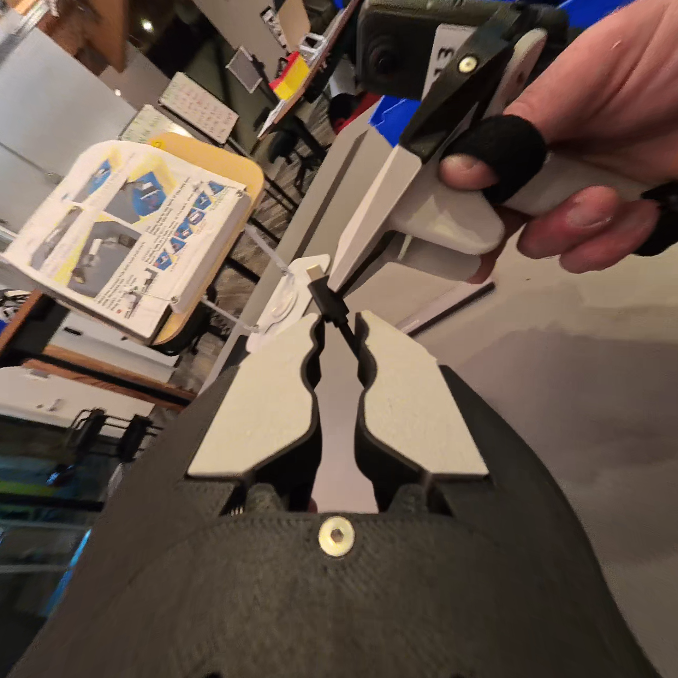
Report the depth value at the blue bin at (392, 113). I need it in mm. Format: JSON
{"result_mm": 362}
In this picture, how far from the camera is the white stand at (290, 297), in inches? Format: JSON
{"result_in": 21.4}
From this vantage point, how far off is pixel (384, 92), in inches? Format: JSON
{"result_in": 7.4}
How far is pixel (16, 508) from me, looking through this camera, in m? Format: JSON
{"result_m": 4.357}
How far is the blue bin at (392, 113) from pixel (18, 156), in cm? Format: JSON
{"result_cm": 490.5}
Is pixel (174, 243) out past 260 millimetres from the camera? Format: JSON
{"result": true}
